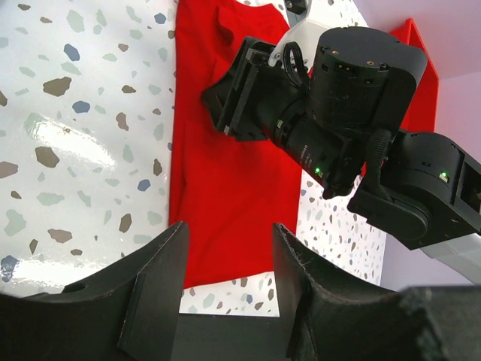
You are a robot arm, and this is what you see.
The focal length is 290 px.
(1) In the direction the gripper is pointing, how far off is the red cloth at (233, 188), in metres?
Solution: Approx. 0.186 metres.
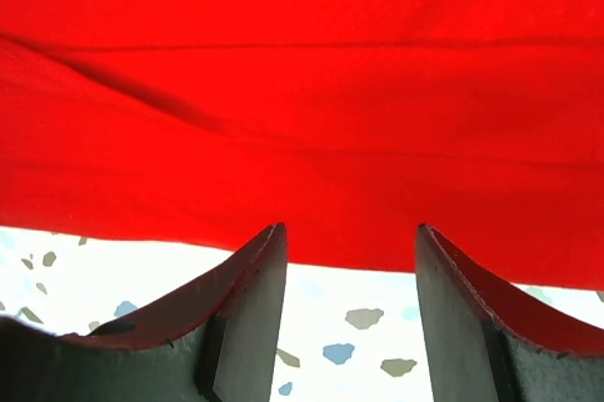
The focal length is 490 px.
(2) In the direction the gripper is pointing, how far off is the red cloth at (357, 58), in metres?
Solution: Approx. 0.102 metres.
